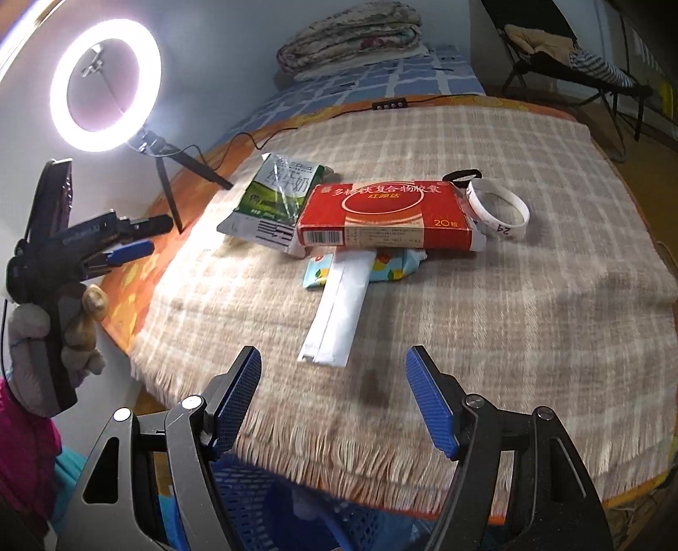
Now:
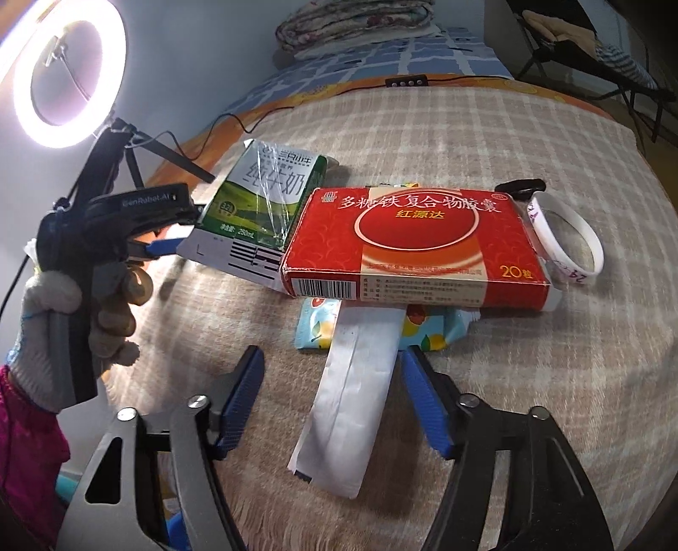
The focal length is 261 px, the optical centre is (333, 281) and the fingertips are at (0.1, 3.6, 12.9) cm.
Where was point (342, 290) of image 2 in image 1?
[334, 237]
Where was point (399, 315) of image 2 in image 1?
[370, 256]
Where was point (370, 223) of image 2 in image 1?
[351, 201]
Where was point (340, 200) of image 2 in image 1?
[333, 191]
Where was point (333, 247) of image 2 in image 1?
[328, 214]
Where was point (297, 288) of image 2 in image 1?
[306, 238]
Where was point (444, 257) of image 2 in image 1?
[397, 216]
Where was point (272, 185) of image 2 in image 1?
[286, 185]
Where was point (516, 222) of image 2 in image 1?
[451, 197]
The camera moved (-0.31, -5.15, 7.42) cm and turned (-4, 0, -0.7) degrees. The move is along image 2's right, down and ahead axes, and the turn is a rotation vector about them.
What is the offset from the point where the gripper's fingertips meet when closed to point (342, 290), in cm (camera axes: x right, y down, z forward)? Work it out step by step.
In image 1: (334, 237)
Lens distortion: small
Corrected for the turn = (334, 237) rotated by (4, 0, 0.7) degrees = (335, 218)
Parallax in y = 218 - 290 = -72 px
Pixels from centre = 218 - 281 = -63 px
Depth = (focal length × move down - pixels from centre × move ahead) / parallax = (261 × (-5.15) - (-63) × 7.42) / (-72) = (-1344.15 - (-467.46)) / (-72) = -876.69 / (-72) = 12.2 cm
Right of the camera = (x - centre x) × depth / focal length = (342 - 333) × 12.2 / 261 = 0.4 cm
Down from the camera = (y - centre y) × depth / focal length = (290 - 281) × 12.2 / 261 = 0.4 cm
From the fingertips = (right, down, depth) - fingertips = (0.4, 0.4, 12.2) - (0.1, 3.6, 12.9) = (0.3, -3.2, -0.7) cm
Would the fingertips close on that exact spot? no
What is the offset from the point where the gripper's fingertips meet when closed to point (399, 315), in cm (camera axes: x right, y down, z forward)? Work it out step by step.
In image 1: (370, 256)
Lens distortion: small
Corrected for the turn = (370, 256) rotated by (4, 0, 0.7) degrees = (371, 238)
Parallax in y = 238 - 315 = -77 px
Pixels from centre = 238 - 281 = -43 px
Depth = (focal length × move down - pixels from centre × move ahead) / parallax = (261 × (-5.15) - (-43) × 7.42) / (-77) = (-1344.15 - (-319.06)) / (-77) = -1025.09 / (-77) = 13.3 cm
Right of the camera = (x - centre x) × depth / focal length = (399 - 333) × 13.3 / 261 = 3.4 cm
Down from the camera = (y - centre y) × depth / focal length = (315 - 281) × 13.3 / 261 = 1.7 cm
From the fingertips = (right, down, depth) - fingertips = (3.4, 1.7, 13.3) - (0.1, 3.6, 12.9) = (3.3, -1.9, 0.4) cm
Would the fingertips close on that exact spot? maybe
